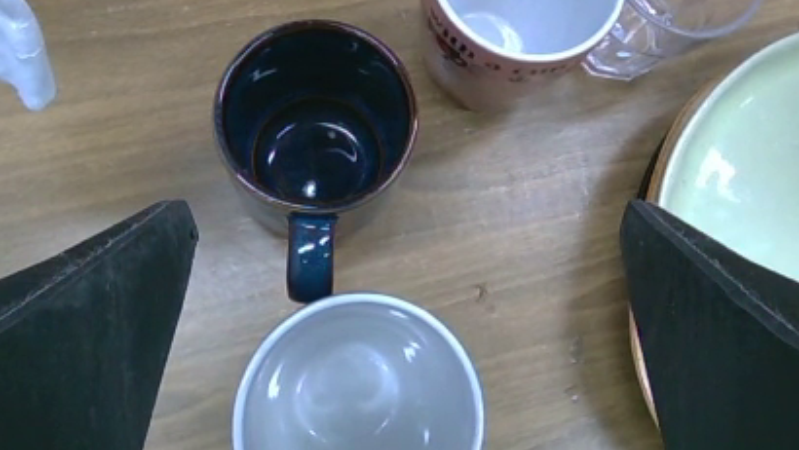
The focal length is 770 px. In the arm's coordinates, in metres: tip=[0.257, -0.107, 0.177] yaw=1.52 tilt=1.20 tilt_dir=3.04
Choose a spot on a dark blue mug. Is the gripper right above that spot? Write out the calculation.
Dark blue mug: at (318, 121)
Where the gripper would land: (362, 300)
Error right in the image ≈ -0.020 m
Error up in the image ≈ 0.068 m
Image right, in the arm's axes = (cos(yaw), sin(yaw)) = (cos(1.52), sin(1.52)) = (0.051, 0.999)
Image up, in the arm's axes = (-sin(yaw), cos(yaw)) = (-0.999, 0.051)
Move = error right × image right + error up × image up = -0.020 × (0.051, 0.999) + 0.068 × (-0.999, 0.051) = (-0.069, -0.017) m
New position = tip + move = (0.257, -0.107) + (-0.069, -0.017) = (0.188, -0.124) m
Distance to move = √((-0.069)² + (-0.017)²) = 0.071 m
Lined up (within 0.02 m)? 0.071 ≥ 0.02, so no
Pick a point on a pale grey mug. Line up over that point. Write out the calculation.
Pale grey mug: at (359, 425)
Where the gripper would land: (362, 300)
Error right in the image ≈ -0.001 m
Error up in the image ≈ -0.046 m
Image right, in the arm's axes = (cos(yaw), sin(yaw)) = (cos(1.52), sin(1.52)) = (0.051, 0.999)
Image up, in the arm's axes = (-sin(yaw), cos(yaw)) = (-0.999, 0.051)
Move = error right × image right + error up × image up = -0.001 × (0.051, 0.999) + (-0.046) × (-0.999, 0.051) = (0.046, -0.003) m
New position = tip + move = (0.257, -0.107) + (0.046, -0.003) = (0.303, -0.110) m
Distance to move = √(0.046² + (-0.003)²) = 0.046 m
Lined up to begin with (within 0.02 m)? 0.046 ≥ 0.02, so no
